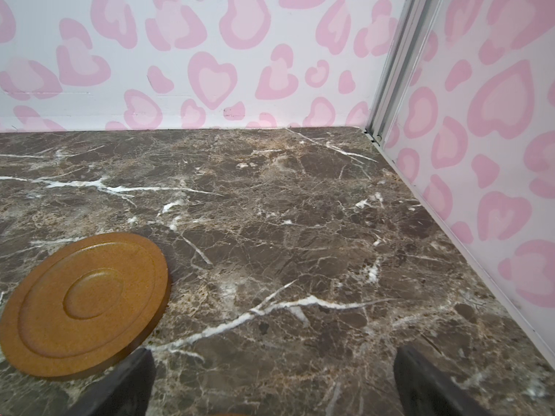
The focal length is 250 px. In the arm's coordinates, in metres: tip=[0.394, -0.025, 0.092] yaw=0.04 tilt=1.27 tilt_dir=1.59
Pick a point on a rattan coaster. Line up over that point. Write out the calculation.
Rattan coaster: pixel (85, 307)
Spot straight below the gripper: (264, 411)
Error right in the image: about -0.133 m
Error up in the image: about 0.058 m
Image right, in the arm's axes = (cos(yaw), sin(yaw)) = (cos(0.04), sin(0.04)) = (0.999, 0.040)
Image up, in the arm's axes = (-sin(yaw), cos(yaw)) = (-0.040, 0.999)
Move = error right * image right + error up * image up = -0.133 * (0.999, 0.040) + 0.058 * (-0.040, 0.999) = (-0.135, 0.053) m
New position = tip + move = (0.394, -0.025) + (-0.135, 0.053) = (0.259, 0.028) m
Distance to move = sqrt((-0.135)^2 + 0.053^2) = 0.145 m
Lined up already (within 0.02 m)? 0.145 >= 0.02, so no
